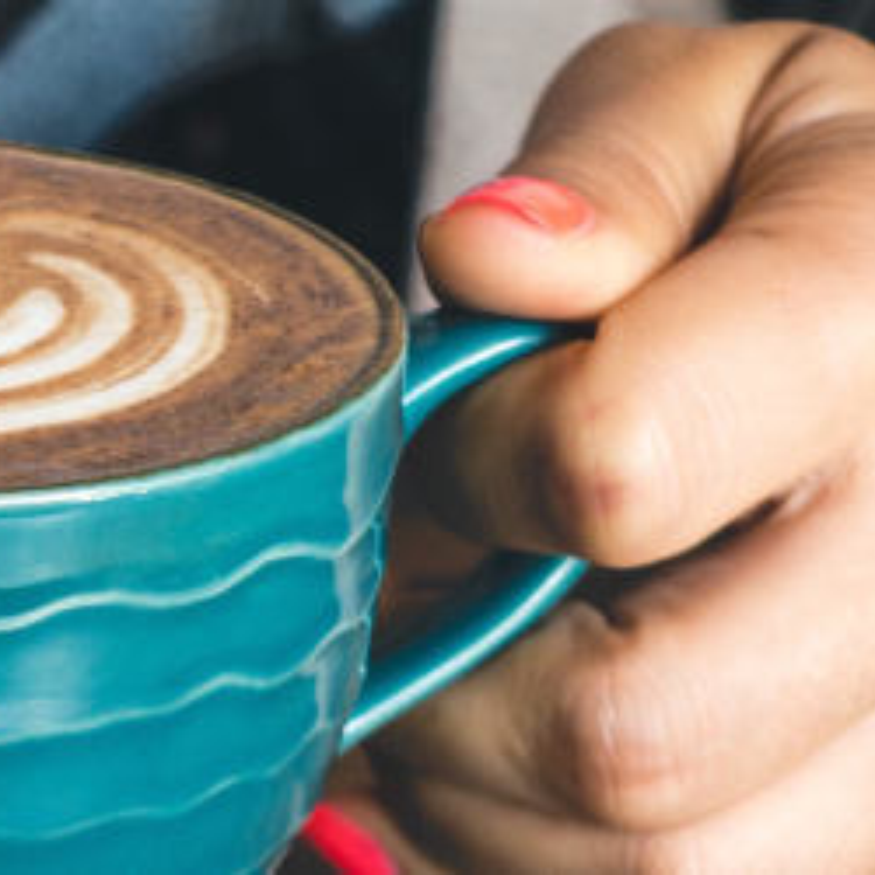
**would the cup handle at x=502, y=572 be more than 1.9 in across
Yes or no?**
No.

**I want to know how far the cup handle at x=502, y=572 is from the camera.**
254 mm.

